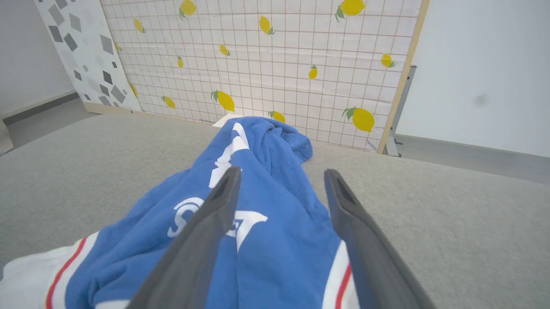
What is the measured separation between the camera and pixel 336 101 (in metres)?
0.786

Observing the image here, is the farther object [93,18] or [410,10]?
[93,18]

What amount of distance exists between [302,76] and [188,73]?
1.695 ft

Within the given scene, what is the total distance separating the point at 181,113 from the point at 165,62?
0.247m

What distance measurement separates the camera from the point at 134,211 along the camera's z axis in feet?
0.673

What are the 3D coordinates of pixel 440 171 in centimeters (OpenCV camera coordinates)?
(23.5, 2.5, 29.9)

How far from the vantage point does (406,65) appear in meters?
0.646

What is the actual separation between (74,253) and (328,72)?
76.4cm

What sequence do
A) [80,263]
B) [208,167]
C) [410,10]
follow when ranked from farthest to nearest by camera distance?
1. [410,10]
2. [208,167]
3. [80,263]

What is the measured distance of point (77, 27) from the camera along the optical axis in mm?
1002

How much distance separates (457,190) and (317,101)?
1.979 feet

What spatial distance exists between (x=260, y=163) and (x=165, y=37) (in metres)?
0.936

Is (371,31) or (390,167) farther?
(371,31)

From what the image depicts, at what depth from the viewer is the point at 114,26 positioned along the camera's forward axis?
0.928 m

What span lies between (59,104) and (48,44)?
414 mm

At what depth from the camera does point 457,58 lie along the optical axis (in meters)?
0.716

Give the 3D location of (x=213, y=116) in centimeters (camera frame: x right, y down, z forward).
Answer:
(-30.1, -18.0, 103.1)

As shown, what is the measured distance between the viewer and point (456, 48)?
0.701 meters

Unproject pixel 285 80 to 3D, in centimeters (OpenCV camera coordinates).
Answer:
(3.8, -28.0, 80.8)

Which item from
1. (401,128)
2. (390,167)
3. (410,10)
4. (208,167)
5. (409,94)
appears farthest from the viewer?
(401,128)

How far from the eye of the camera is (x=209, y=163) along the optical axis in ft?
0.788

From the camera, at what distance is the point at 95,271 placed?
144mm

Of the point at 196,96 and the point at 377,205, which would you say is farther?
the point at 196,96
